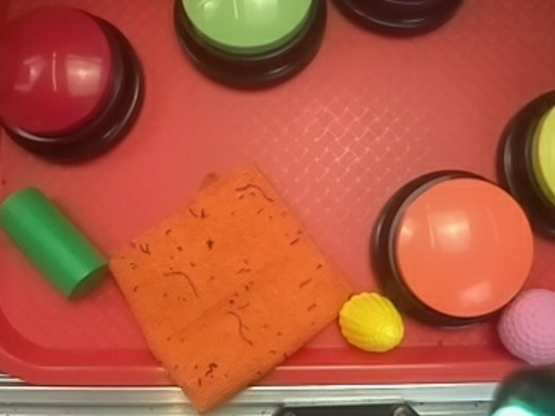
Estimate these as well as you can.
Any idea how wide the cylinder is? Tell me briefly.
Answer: Close to 1.2 inches.
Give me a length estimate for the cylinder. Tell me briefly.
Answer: Looks like 2.5 inches.
